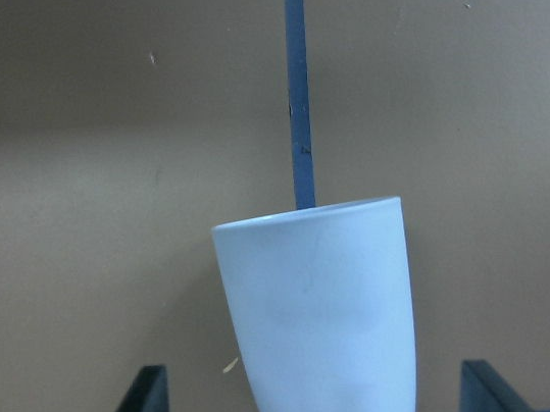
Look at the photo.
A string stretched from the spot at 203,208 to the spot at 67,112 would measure 0.10 metres.
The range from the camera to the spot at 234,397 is 0.28 metres.
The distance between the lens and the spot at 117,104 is 0.29 metres.
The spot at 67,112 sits 0.29 metres from the camera.
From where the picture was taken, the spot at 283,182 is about 0.29 metres away.
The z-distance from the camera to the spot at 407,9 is 0.29 metres.
